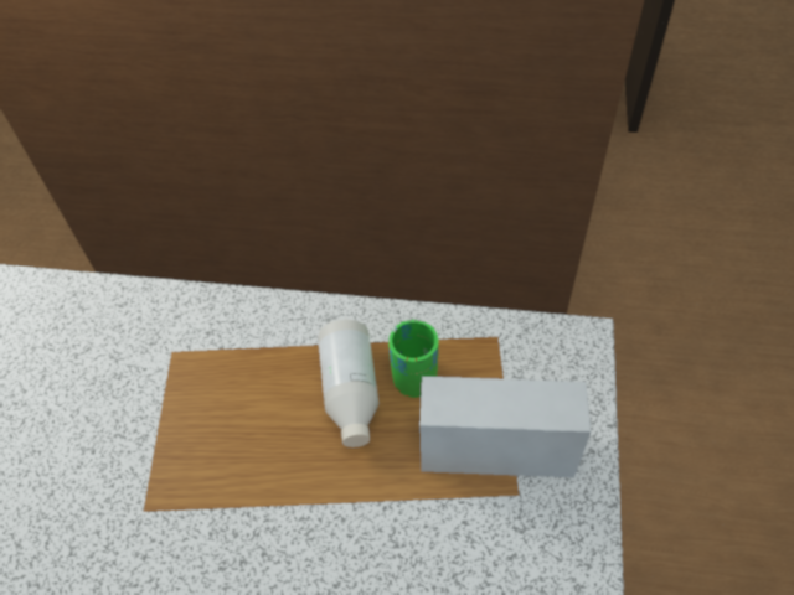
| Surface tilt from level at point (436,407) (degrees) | 0 |
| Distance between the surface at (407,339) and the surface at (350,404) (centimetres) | 11 |
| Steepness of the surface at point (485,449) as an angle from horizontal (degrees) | 90 |
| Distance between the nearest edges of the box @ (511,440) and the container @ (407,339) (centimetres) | 4 |
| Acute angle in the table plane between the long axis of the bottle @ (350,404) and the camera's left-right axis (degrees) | 82 |
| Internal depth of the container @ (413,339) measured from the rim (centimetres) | 8 |
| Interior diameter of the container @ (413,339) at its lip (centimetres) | 5 |
